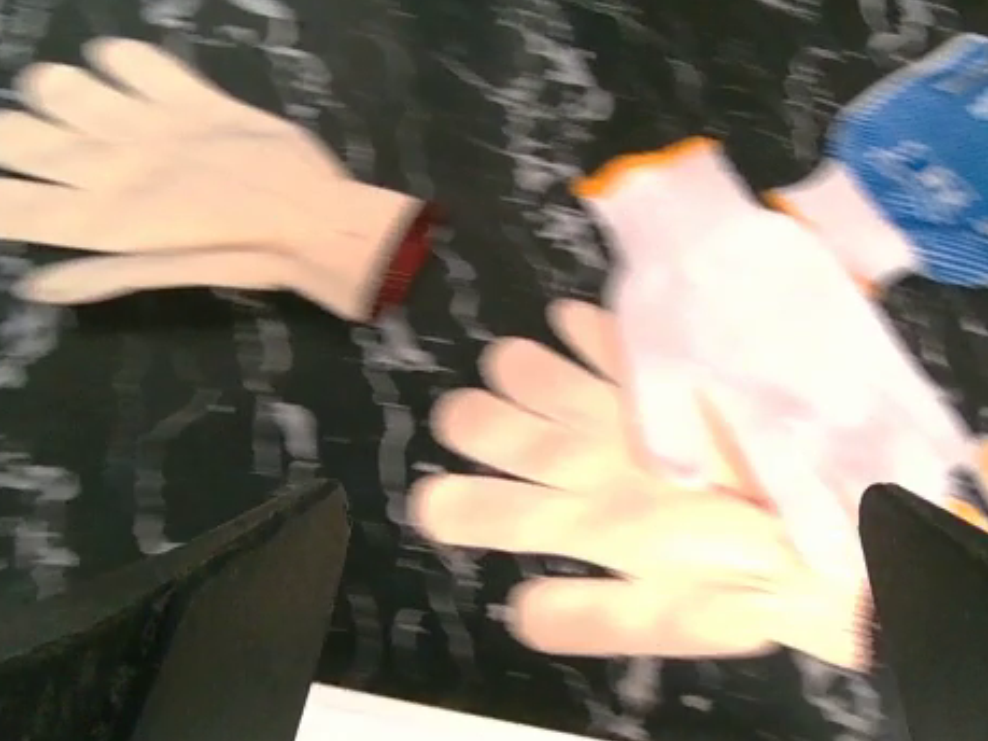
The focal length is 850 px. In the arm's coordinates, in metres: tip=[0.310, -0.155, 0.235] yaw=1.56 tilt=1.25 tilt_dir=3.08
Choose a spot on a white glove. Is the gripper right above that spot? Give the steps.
White glove: pixel (207, 192)
Where the gripper would land: (524, 631)
Error right in the image ≈ -0.156 m
Error up in the image ≈ 0.191 m
Image right, in the arm's axes = (cos(yaw), sin(yaw)) = (cos(1.56), sin(1.56)) = (0.011, 1.000)
Image up, in the arm's axes = (-sin(yaw), cos(yaw)) = (-1.000, 0.011)
Move = error right * image right + error up * image up = -0.156 * (0.011, 1.000) + 0.191 * (-1.000, 0.011) = (-0.193, -0.154) m
Target = tip + move = (0.310, -0.155) + (-0.193, -0.154) = (0.117, -0.309) m
Distance to move = sqrt((-0.193)^2 + (-0.154)^2) = 0.247 m
Lined up (within 0.02 m)? 0.247 >= 0.02, so no
